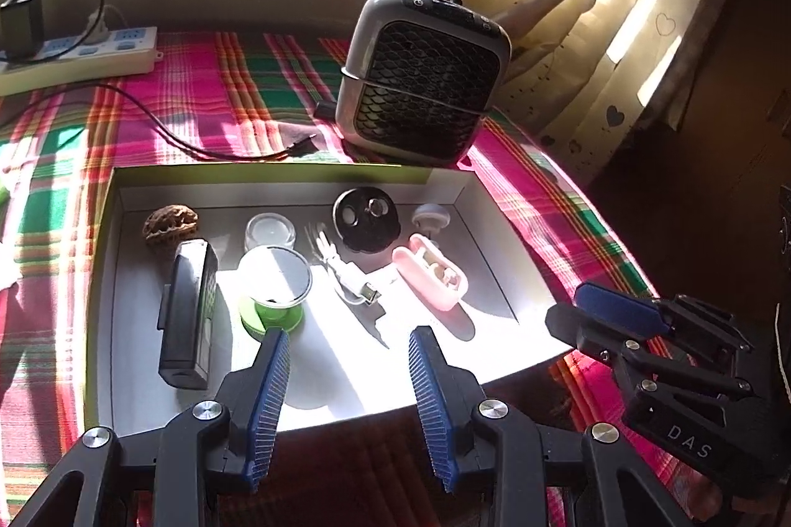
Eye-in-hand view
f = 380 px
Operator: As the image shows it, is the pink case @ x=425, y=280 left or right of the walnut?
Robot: Right
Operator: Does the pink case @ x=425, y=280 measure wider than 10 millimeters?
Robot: Yes
